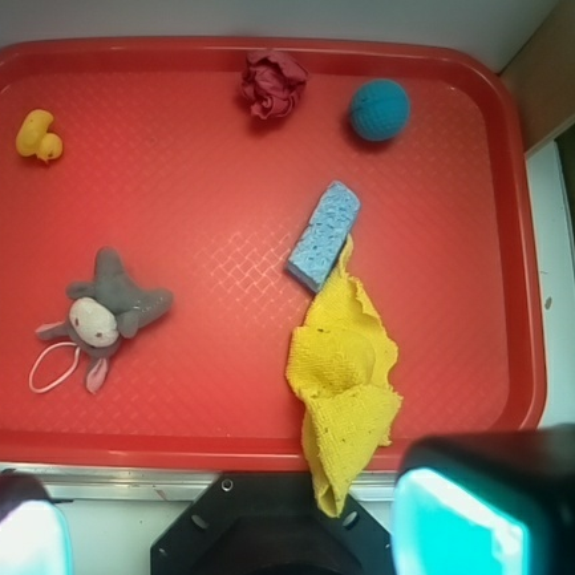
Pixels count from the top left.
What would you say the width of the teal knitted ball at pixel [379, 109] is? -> Approx. 4.1 cm.
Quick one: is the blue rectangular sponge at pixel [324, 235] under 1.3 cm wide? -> No.
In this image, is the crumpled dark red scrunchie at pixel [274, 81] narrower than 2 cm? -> No.
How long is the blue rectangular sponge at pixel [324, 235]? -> Approx. 7.1 cm.
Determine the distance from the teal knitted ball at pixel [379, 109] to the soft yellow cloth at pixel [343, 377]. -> Approx. 18.2 cm.
